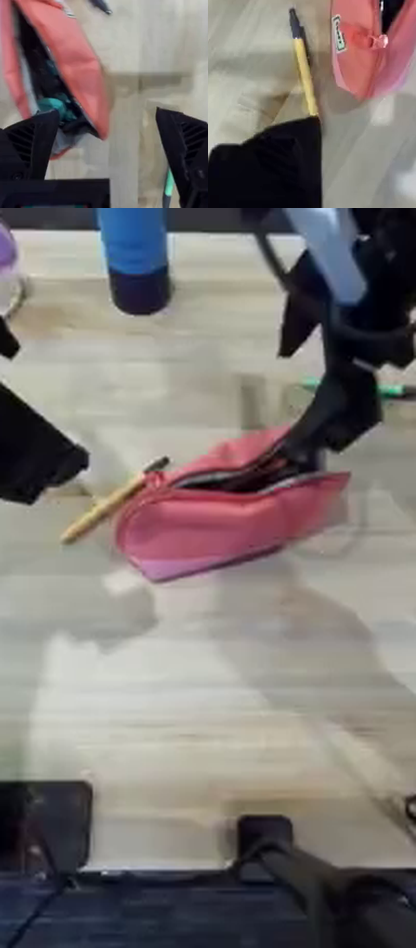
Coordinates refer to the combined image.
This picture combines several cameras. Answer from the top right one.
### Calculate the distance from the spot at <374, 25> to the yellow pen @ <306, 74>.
Approximately 10.7 centimetres.

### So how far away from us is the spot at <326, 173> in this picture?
Approximately 43.9 centimetres.

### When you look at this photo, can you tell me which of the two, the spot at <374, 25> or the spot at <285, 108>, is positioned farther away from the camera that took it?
The spot at <285, 108>.

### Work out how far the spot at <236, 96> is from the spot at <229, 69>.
Approximately 3.1 centimetres.

